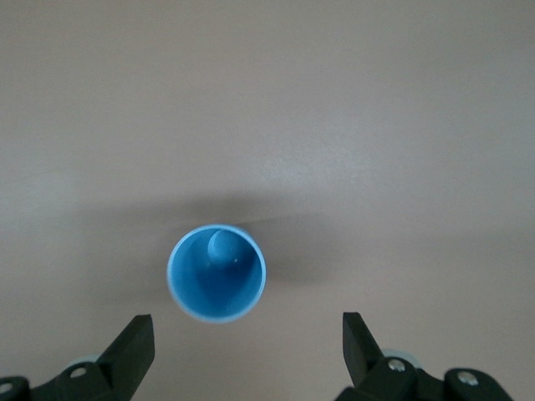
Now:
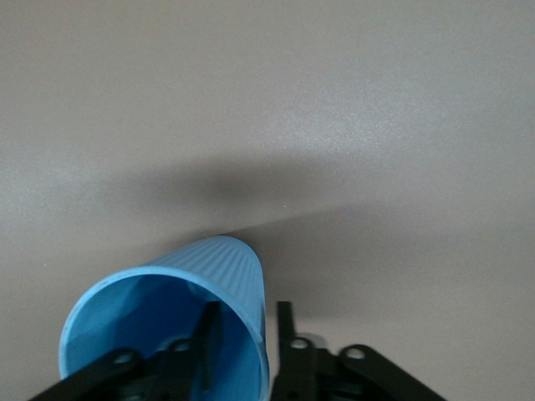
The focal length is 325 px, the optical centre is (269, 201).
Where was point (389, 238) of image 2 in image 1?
[330, 234]
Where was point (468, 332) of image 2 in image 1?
[371, 293]
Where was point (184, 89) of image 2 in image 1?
[220, 138]
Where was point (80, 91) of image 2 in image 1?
[157, 132]
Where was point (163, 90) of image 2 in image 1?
[208, 137]
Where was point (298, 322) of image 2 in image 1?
[274, 281]
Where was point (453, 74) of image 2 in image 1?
[368, 147]
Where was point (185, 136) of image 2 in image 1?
[217, 165]
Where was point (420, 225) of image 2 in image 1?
[347, 227]
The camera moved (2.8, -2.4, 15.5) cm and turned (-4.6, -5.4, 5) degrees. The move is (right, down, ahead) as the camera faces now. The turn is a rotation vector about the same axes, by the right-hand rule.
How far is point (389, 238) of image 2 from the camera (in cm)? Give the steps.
In image 1: (330, 234)
Lens distortion: small
With the camera's turn undone = (330, 234) rotated by (4.6, 5.4, -5) degrees = (364, 201)
Shift in y = 201 − 238 = -37 px
Pixels from centre = 201 − 201 = 0 px
Depth = (focal length × move down − pixels from centre × move ahead) ÷ shift = (325 × (-2.4) − 0 × 15.5) ÷ (-37) = (-780 − 0) ÷ (-37) = -780 ÷ (-37) = 21.1 cm
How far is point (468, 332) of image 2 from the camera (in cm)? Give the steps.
In image 1: (371, 293)
Lens distortion: small
With the camera's turn undone = (371, 293) rotated by (4.6, 5.4, -5) degrees = (410, 257)
Shift in y = 257 − 332 = -75 px
Pixels from centre = 257 − 201 = 56 px
Depth = (focal length × move down − pixels from centre × move ahead) ÷ shift = (325 × (-2.4) − 56 × 15.5) ÷ (-75) = (-780 − 868) ÷ (-75) = -1648 ÷ (-75) = 22.0 cm
